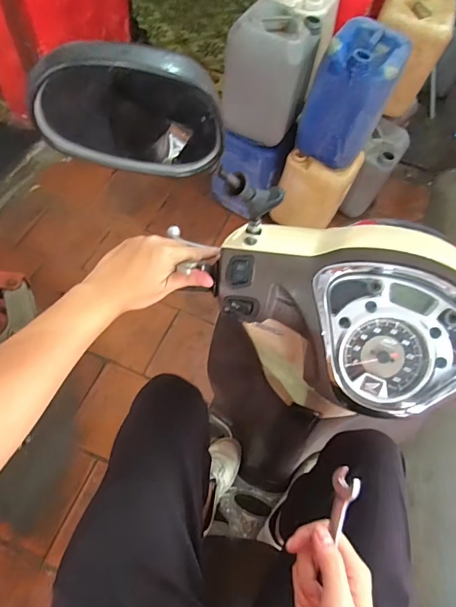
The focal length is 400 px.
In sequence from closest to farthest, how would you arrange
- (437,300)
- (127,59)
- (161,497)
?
(127,59)
(437,300)
(161,497)

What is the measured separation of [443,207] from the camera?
2077 mm

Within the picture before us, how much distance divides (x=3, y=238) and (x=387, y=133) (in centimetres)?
166.4

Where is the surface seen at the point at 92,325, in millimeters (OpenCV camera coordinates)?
(-131, 21, 386)

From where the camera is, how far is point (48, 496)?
1278 mm

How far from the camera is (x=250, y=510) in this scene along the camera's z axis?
0.987 metres

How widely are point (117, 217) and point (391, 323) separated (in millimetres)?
1554

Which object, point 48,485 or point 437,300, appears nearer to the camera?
point 437,300

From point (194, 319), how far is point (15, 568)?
95.6 cm

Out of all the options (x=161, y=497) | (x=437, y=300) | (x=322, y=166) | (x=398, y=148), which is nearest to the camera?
(x=437, y=300)

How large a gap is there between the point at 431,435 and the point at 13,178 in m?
1.978

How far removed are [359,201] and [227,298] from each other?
5.161 feet

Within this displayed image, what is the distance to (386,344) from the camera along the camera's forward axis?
44.0 cm

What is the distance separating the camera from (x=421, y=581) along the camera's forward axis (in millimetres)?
1154

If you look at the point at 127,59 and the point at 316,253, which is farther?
the point at 316,253

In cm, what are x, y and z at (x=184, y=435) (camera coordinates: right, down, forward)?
(-5.9, 17.7, 53.9)

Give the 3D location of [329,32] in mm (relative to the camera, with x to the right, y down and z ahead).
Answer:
(388, -1038, 1535)

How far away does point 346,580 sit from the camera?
32.4 cm

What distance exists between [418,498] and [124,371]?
1.043 meters

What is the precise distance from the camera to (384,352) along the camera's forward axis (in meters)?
0.440

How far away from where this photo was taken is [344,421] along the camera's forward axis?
802 mm

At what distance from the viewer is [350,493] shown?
0.345 m

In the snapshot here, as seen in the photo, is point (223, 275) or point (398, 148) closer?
point (223, 275)
